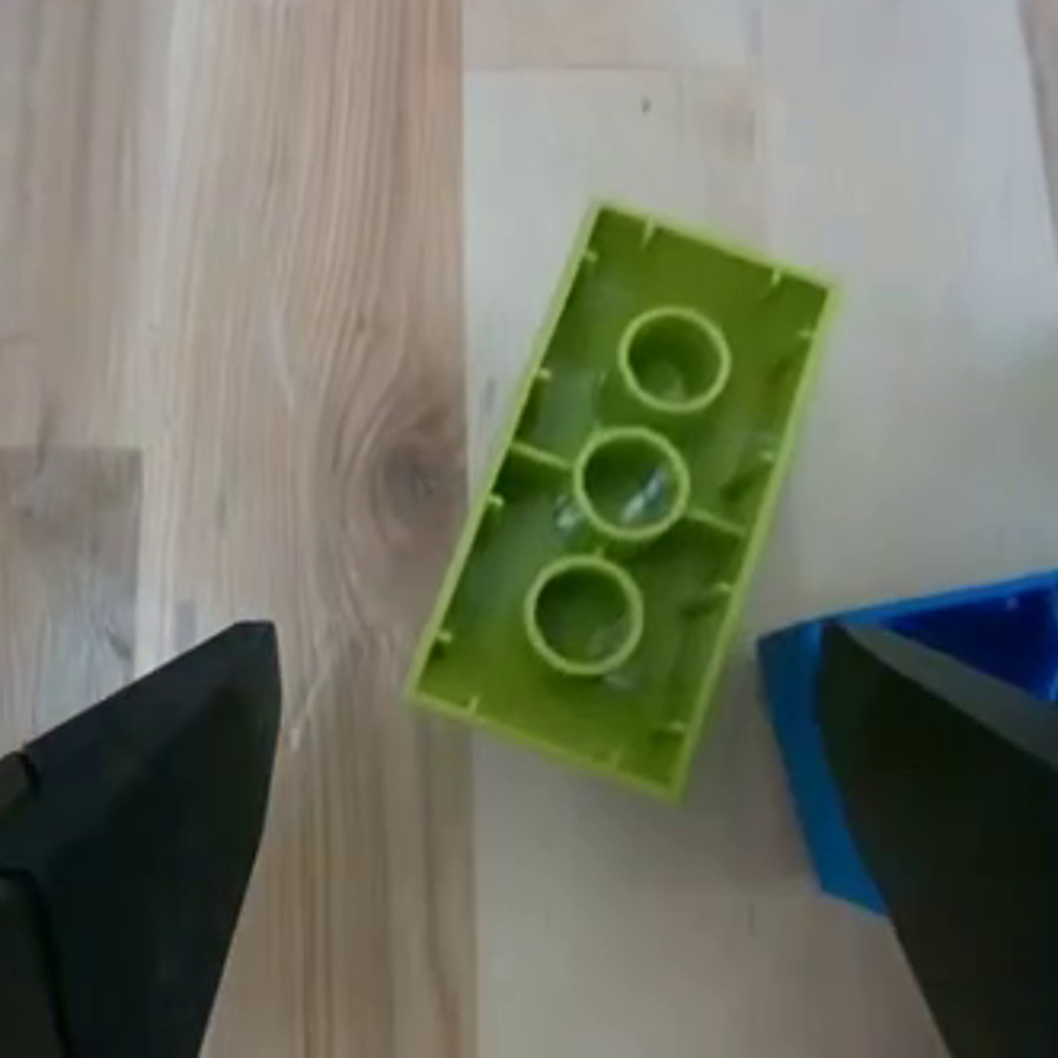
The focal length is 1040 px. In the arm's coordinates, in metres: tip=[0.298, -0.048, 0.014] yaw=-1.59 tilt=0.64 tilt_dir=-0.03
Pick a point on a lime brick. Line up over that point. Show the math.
Lime brick: pixel (624, 500)
Going straight down, the gripper lands at: (561, 679)
Error right in the picture ~ 0.008 m
Error up in the picture ~ 0.021 m
Picture right, in the arm's axes = (cos(yaw), sin(yaw)) = (cos(-1.59), sin(-1.59)) = (-0.019, -1.000)
Picture up, in the arm's axes = (-sin(yaw), cos(yaw)) = (1.000, -0.019)
Move = error right * picture right + error up * picture up = 0.008 * (-0.019, -1.000) + 0.021 * (1.000, -0.019) = (0.021, -0.008) m
Target = tip + move = (0.298, -0.048) + (0.021, -0.008) = (0.319, -0.056) m
Distance to move = sqrt(0.021**2 + (-0.008)**2) = 0.022 m
Lined up before moving (within 0.02 m)? 0.022 >= 0.02, so no
